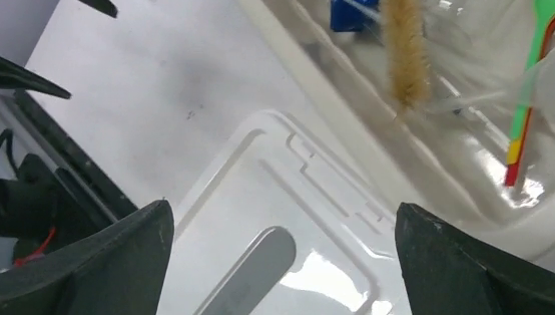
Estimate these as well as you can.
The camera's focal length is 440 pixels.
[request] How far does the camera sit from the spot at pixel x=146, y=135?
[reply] around 464 millimeters
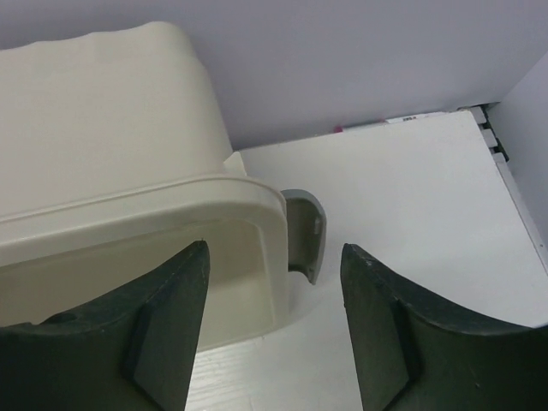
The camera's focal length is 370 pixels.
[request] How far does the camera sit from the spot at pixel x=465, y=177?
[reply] around 360 millimeters
